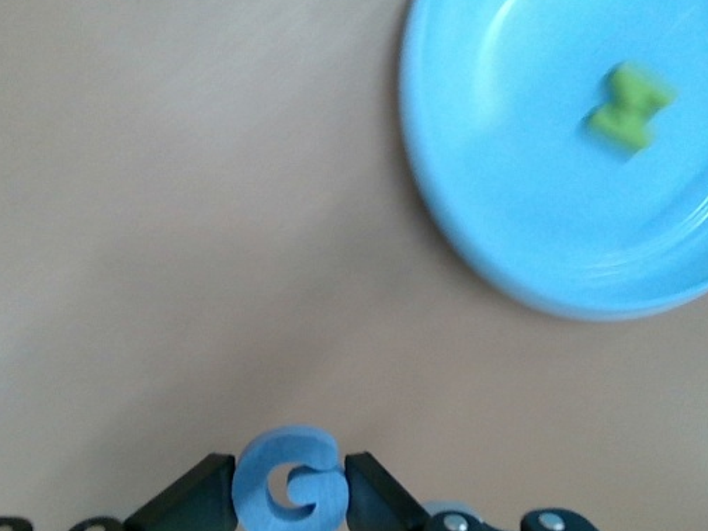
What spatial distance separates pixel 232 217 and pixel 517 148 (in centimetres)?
12.7

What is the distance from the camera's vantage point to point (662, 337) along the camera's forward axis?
273mm

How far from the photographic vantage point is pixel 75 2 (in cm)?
20.3

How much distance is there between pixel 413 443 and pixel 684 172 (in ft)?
0.58

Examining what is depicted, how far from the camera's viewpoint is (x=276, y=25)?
0.720 ft

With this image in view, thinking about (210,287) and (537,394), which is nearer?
(210,287)

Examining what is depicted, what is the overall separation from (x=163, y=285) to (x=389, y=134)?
11.5 cm

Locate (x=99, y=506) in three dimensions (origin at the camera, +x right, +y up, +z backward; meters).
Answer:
(-0.114, -0.108, -0.234)

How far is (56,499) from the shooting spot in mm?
230

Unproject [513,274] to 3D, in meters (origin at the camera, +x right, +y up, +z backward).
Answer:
(0.067, -0.004, -0.234)

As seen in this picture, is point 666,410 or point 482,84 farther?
point 666,410

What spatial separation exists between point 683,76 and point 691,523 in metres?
0.23

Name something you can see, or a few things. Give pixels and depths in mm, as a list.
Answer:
- blue capital letter [291, 486]: 143 mm

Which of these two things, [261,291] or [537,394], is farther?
[537,394]

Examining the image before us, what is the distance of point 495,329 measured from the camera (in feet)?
0.84

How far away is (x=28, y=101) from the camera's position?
205mm

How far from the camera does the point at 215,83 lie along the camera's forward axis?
0.22 metres

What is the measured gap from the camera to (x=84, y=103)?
8.25 inches
